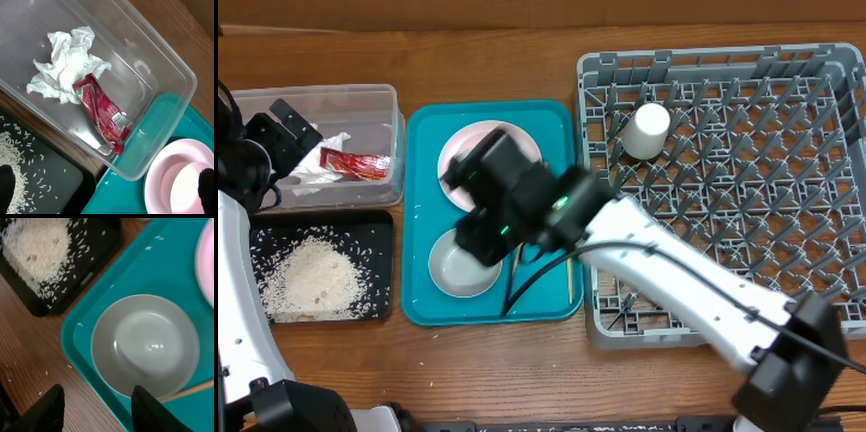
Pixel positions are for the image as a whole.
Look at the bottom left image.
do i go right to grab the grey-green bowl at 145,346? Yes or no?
yes

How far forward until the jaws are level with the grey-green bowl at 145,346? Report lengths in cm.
Close to 15.3 cm.

